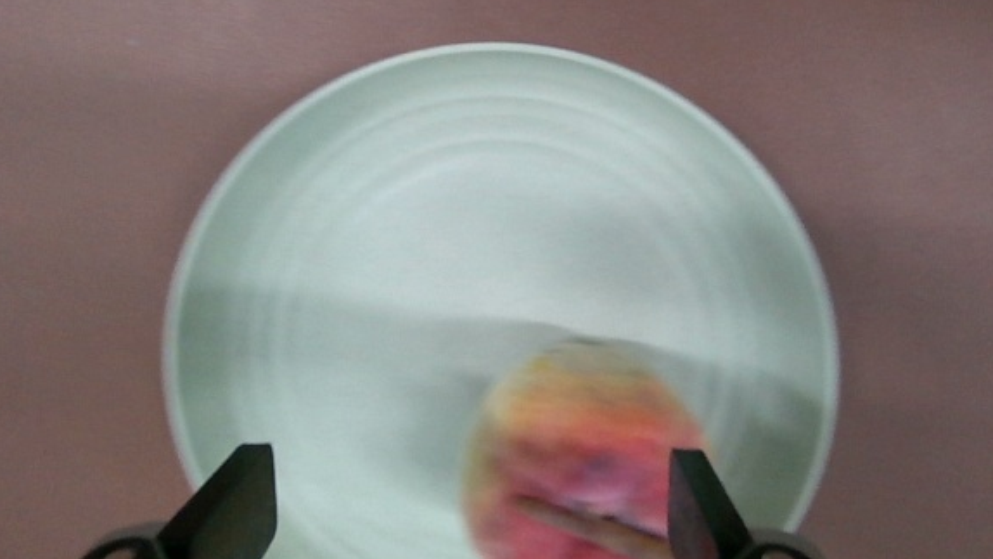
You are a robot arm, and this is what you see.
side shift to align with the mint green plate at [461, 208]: left 1.0 cm
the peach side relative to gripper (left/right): right
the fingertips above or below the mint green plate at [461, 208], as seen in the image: below
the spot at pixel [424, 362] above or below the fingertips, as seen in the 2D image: above
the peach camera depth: 22.7 cm
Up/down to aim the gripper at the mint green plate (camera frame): up
